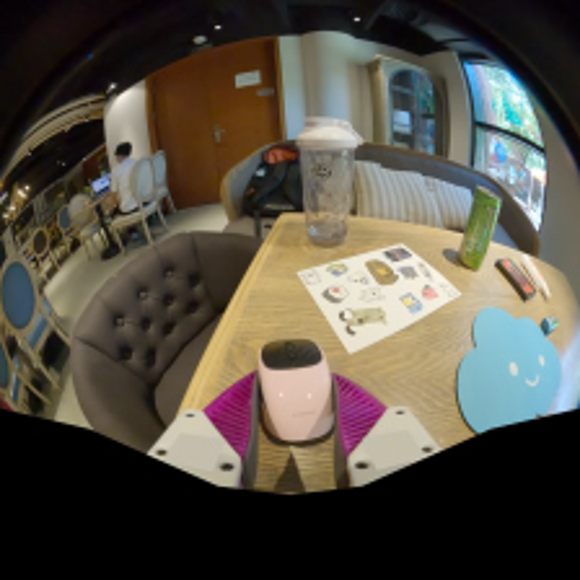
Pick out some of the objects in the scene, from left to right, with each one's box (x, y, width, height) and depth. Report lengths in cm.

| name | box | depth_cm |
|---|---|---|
| brown tufted armchair | [70, 233, 192, 218] | 44.4 |
| black backpack | [243, 145, 60, 93] | 106.6 |
| clear plastic tumbler | [295, 117, 67, 129] | 26.5 |
| sticker sheet | [298, 243, 163, 112] | 29.0 |
| striped pillow | [355, 161, 88, 67] | 98.0 |
| striped pillow | [425, 176, 49, 54] | 92.8 |

